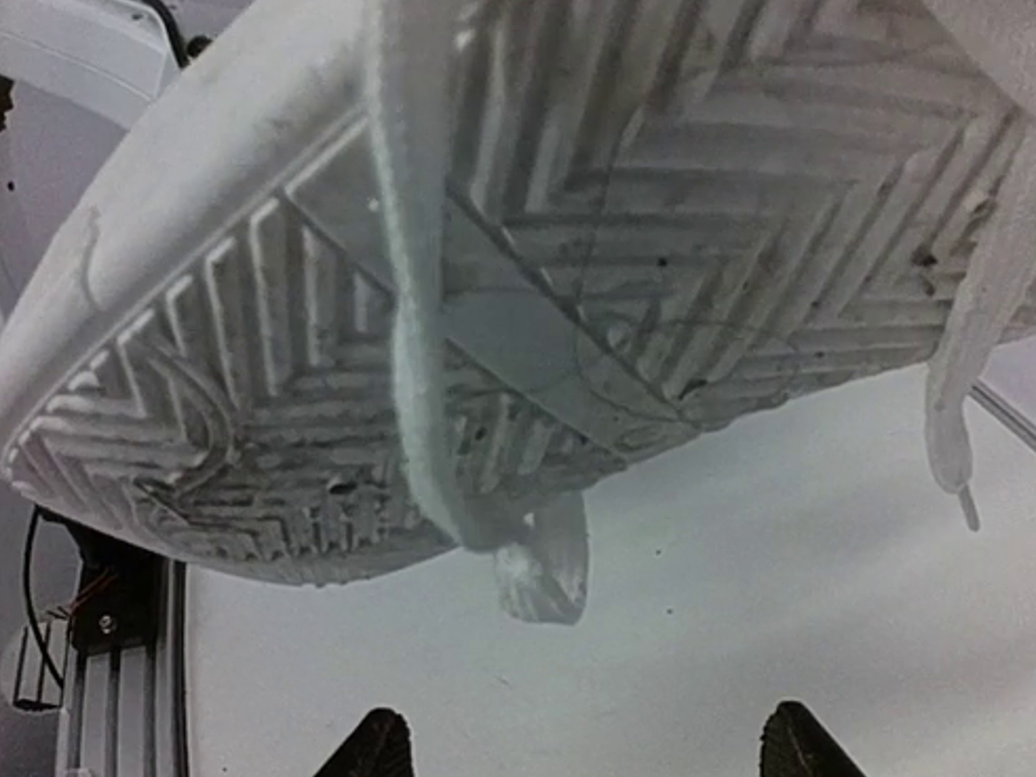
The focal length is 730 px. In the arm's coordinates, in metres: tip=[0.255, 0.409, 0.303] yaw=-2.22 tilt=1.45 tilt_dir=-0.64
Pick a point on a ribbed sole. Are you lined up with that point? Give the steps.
Ribbed sole: at (731, 117)
Going straight down, the gripper lands at: (604, 734)
Error right in the image ~ 0.010 m
Error up in the image ~ 0.006 m
Image right, in the arm's axes = (cos(yaw), sin(yaw)) = (cos(-2.22), sin(-2.22)) = (-0.605, -0.797)
Image up, in the arm's axes = (-sin(yaw), cos(yaw)) = (0.797, -0.605)
Move = error right * image right + error up * image up = 0.010 * (-0.605, -0.797) + 0.006 * (0.797, -0.605) = (-0.001, -0.012) m
Target = tip + move = (0.255, 0.409) + (-0.001, -0.012) = (0.254, 0.397) m
Distance to move = sqrt((-0.001)**2 + (-0.012)**2) = 0.012 m
Lined up (within 0.02 m)? 0.012 < 0.02, so yes
